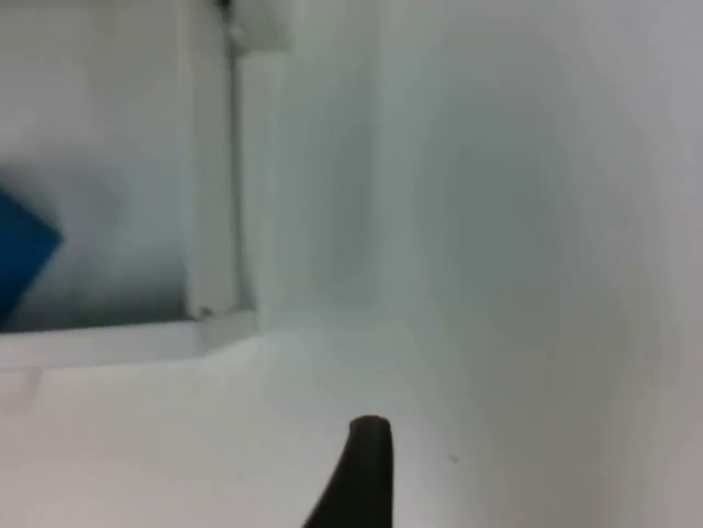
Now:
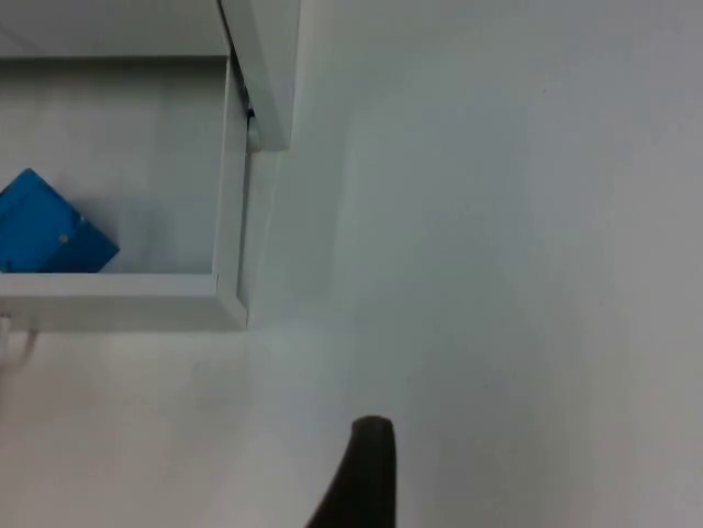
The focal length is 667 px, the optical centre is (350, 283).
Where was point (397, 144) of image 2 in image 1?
[453, 24]
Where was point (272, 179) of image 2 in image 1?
[270, 99]
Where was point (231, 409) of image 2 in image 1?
[248, 452]
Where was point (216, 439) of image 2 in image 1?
[234, 494]
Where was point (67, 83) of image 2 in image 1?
out of view
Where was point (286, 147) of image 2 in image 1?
[285, 45]
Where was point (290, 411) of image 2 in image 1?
[328, 453]
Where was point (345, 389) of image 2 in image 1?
[401, 419]
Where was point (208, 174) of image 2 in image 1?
[175, 97]
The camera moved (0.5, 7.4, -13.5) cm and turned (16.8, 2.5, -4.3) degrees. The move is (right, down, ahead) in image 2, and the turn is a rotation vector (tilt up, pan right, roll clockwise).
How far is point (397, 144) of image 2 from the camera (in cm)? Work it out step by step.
Match in image 1: (453, 24)
Lens distortion: small
Without the rotation = (453, 24) rotated by (-16.8, -2.5, 4.3) degrees = (428, 239)
Disparity in y = 239 - 144 = 95 px
Pixels from centre = 239 - 283 = -44 px
Depth = (focal length * move down - pixels from centre * move ahead) / disparity = (667 * 7.4 - (-44) * (-13.5)) / 95 = (4935.8 - 594) / 95 = 4341.8 / 95 = 45.7 cm
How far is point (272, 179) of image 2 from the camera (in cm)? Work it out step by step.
Match in image 1: (270, 99)
Lens distortion: small
Without the rotation = (270, 99) rotated by (-16.8, -2.5, 4.3) degrees = (250, 292)
Disparity in y = 292 - 179 = 113 px
Pixels from centre = 292 - 283 = 9 px
Depth = (focal length * move down - pixels from centre * move ahead) / disparity = (667 * 7.4 - 9 * (-13.5)) / 113 = (4935.8 - (-121.5)) / 113 = 5057.3 / 113 = 44.8 cm
